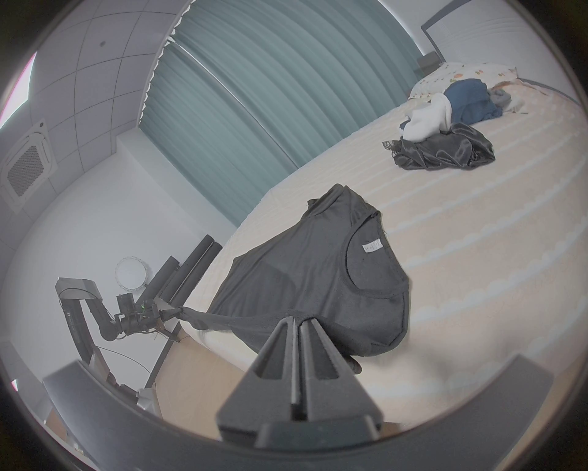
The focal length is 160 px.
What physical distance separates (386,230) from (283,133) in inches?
66.48

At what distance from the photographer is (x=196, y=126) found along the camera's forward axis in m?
1.625

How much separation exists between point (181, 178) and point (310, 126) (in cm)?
219.9

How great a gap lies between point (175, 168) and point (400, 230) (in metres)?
3.112

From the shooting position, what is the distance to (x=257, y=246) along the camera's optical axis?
2.087 ft

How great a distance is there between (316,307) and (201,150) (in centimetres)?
247.2

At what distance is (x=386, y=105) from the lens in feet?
3.495

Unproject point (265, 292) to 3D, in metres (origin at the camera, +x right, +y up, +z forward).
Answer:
(-0.067, -0.137, 0.371)

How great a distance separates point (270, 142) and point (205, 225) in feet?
5.525

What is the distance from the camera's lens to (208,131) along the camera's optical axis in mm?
1657

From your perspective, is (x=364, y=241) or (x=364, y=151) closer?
(x=364, y=241)

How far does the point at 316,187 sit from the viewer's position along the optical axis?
2.335 ft

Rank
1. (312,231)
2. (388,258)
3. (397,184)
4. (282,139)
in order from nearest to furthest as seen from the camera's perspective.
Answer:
(388,258), (397,184), (312,231), (282,139)

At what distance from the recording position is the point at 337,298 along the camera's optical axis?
0.232 meters

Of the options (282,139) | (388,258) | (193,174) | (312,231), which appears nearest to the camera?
(388,258)

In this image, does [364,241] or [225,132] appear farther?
[225,132]

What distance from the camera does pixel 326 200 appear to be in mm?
481

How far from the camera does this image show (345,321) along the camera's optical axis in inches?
7.63

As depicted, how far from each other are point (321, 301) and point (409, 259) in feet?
0.491

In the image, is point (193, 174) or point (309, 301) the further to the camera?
point (193, 174)

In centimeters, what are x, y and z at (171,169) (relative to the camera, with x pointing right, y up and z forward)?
(-202.0, 110.2, 212.7)

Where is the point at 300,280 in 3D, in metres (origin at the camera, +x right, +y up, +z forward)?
(0.014, -0.091, 0.321)

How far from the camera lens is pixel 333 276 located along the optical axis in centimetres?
26.8
